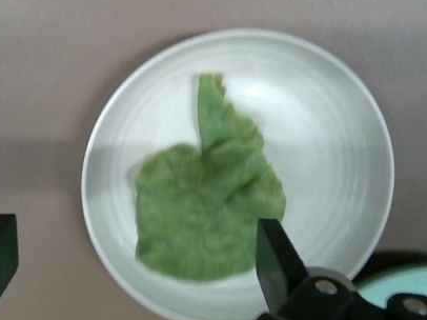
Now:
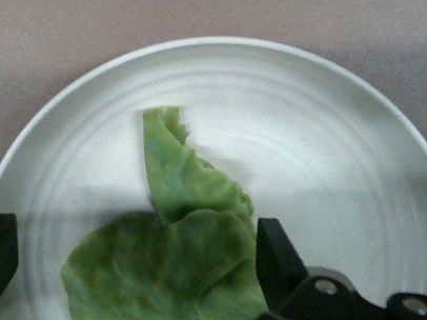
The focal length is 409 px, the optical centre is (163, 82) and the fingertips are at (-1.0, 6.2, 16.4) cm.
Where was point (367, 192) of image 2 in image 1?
[337, 139]
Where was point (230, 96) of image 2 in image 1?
[256, 69]
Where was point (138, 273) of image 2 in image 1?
[187, 180]
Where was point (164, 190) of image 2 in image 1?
[209, 127]
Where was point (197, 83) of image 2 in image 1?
[235, 59]
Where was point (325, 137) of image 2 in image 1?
[315, 101]
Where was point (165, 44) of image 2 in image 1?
[218, 33]
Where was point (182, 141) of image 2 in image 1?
[223, 96]
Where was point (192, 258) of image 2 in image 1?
[223, 173]
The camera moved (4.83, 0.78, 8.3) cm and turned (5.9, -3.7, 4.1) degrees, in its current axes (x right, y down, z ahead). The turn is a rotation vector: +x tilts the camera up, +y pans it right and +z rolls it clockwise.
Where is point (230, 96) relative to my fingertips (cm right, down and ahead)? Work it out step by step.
Same point in image 1: (256, 69)
Lens distortion: small
With the camera's turn undone = (256, 69) rotated by (-5.9, 3.7, -4.1) degrees = (285, 104)
Shift in x = 285 - 230 = 55 px
Pixels from centre = 285 - 163 = 122 px
Depth = (focal length * move right - pixels from centre * move ahead) / shift = (409 * 4.83 - 122 * 8.3) / 55 = (1975.47 - 1012.6) / 55 = 962.87 / 55 = 17.5 cm
Right of the camera = (x - centre x) * depth / focal length = (230 - 163) * 17.5 / 409 = 2.9 cm
Down from the camera = (y - centre y) * depth / focal length = (96 - 82) * 17.5 / 409 = 0.6 cm
Offset = (right, down, depth) - fingertips = (2.9, 0.6, 17.5) - (-1.0, 6.2, 16.4) = (3.9, -5.6, 1.1) cm
If I closed now, would that point be between the fingertips? no
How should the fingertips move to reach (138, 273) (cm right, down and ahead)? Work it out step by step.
Same point in image 1: (187, 180)
Lens distortion: small
With the camera's turn undone = (187, 180) rotated by (-5.9, 3.7, -4.1) degrees = (224, 224)
Shift in x = 224 - 138 = 86 px
Pixels from centre = 224 - 163 = 61 px
Depth = (focal length * move right - pixels from centre * move ahead) / shift = (409 * 4.83 - 61 * 8.3) / 86 = (1975.47 - 506.3) / 86 = 1469.17 / 86 = 17.1 cm
Right of the camera = (x - centre x) * depth / focal length = (138 - 163) * 17.1 / 409 = -1.0 cm
Down from the camera = (y - centre y) * depth / focal length = (273 - 82) * 17.1 / 409 = 8.0 cm
Offset = (right, down, depth) - fingertips = (-1.0, 8.0, 17.1) - (-1.0, 6.2, 16.4) = (0.0, 1.8, 0.7) cm
If I closed now, would that point be between the fingertips? no
